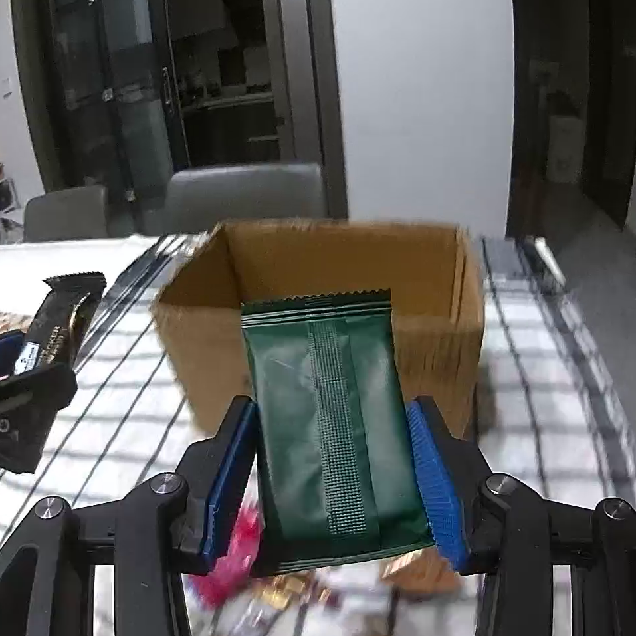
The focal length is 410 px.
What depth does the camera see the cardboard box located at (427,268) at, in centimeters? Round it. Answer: 37 cm
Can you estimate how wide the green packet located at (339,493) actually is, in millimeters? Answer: 41 mm
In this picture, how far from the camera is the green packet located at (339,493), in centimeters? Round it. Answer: 10 cm
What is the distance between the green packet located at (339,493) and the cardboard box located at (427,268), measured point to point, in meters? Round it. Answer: 0.29 m
